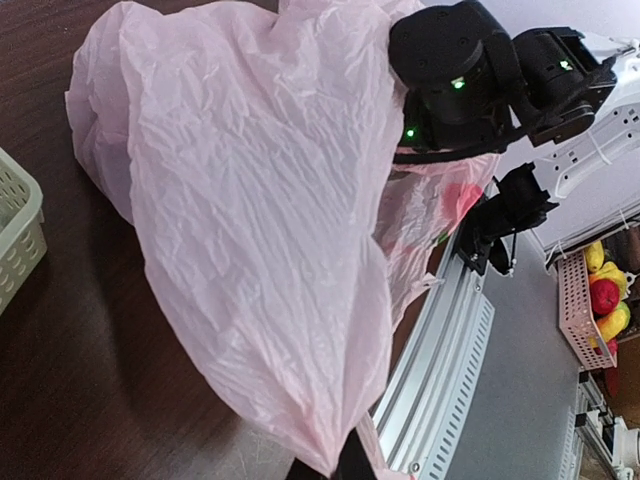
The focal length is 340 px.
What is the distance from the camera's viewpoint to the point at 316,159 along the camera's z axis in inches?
4.17

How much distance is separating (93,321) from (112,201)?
0.09 metres

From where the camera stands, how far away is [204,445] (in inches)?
8.14

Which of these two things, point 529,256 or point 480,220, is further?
point 529,256

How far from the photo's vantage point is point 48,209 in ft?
0.67

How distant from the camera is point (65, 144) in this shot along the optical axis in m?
0.23

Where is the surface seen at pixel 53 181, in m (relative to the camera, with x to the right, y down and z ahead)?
(-0.231, -0.058, 0.214)

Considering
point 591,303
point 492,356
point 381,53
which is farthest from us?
point 591,303

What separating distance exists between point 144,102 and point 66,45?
1.116 ft

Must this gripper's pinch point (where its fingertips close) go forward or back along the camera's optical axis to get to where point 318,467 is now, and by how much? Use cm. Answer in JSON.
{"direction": "back", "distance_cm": 3.0}

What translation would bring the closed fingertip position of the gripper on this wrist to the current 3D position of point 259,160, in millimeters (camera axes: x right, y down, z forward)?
(-22, -80, 6)

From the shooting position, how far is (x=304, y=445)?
7.1cm

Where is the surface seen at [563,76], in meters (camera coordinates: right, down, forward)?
(0.162, -0.119, 0.171)

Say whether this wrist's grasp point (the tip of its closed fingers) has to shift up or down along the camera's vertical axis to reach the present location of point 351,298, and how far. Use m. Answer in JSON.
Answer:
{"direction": "up", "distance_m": 0.040}

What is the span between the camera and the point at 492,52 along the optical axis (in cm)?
15.0

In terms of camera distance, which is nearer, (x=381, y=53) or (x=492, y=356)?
(x=381, y=53)

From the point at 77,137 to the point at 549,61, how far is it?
372mm

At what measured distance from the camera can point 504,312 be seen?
485 millimetres

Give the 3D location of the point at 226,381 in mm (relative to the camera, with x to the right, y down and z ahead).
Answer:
(-26, 33, 78)

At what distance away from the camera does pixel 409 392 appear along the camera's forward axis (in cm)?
32.4

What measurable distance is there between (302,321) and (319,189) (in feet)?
0.13

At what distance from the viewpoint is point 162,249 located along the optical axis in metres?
0.09

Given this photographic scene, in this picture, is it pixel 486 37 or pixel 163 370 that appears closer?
pixel 486 37

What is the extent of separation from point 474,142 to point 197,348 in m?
0.23

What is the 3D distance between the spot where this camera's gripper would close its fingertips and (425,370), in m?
0.29

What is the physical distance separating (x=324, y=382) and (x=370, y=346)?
0.052 feet

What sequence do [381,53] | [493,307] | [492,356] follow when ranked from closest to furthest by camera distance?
[381,53]
[492,356]
[493,307]
